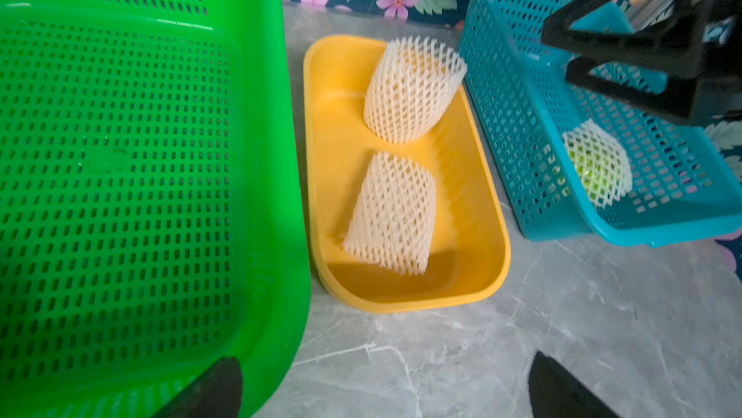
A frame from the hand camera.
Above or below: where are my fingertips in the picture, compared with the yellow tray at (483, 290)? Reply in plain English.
The fingertips appear below the yellow tray at (483, 290) in the picture.

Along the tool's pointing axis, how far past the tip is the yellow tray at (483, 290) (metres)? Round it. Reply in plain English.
0.11 meters ahead.

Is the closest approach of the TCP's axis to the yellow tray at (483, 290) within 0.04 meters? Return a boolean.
False

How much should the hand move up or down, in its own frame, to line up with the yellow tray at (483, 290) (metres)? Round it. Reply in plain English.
It's 0.07 meters down.

